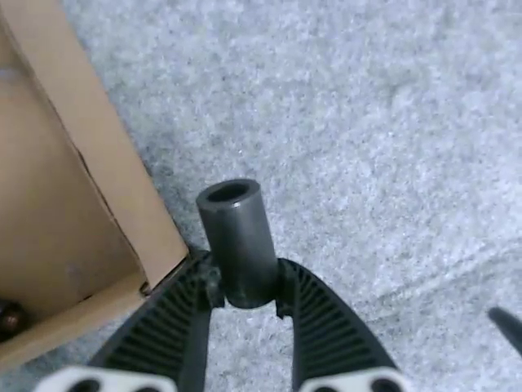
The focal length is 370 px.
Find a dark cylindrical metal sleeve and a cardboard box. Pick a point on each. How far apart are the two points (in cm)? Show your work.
Dark cylindrical metal sleeve: at (231, 206), depth ≈ 10.1 cm
Cardboard box: at (90, 234), depth ≈ 17.6 cm
Difference in the image plane ≈ 7.6 cm
Depth difference = 17.6 − 10.1 = 7.5 cm
Total distance = √(difference in the image plane² + depth difference²) = √(7.6² + 7.5²) = 10.7 cm
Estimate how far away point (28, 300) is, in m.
0.18
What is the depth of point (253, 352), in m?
0.18
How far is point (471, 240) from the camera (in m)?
0.17
